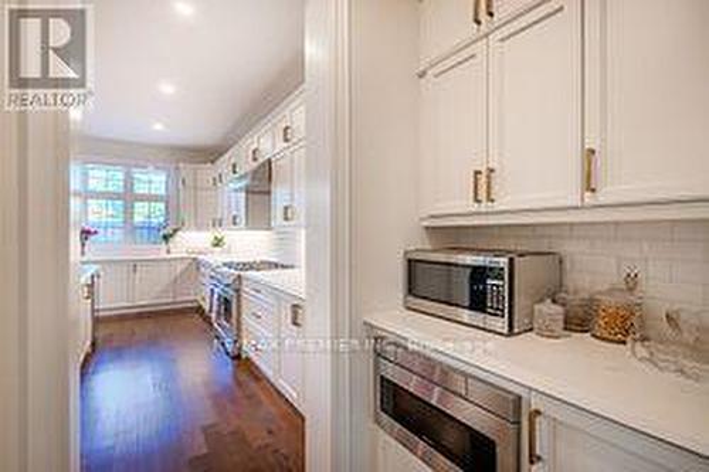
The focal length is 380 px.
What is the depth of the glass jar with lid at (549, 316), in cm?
131.8
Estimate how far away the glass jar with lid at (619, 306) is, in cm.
128.2
